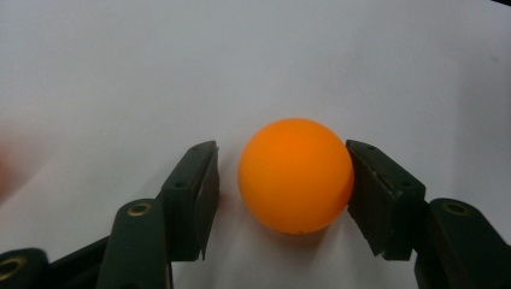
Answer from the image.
object width the orange ball seen at (295, 175) = 0.034 m
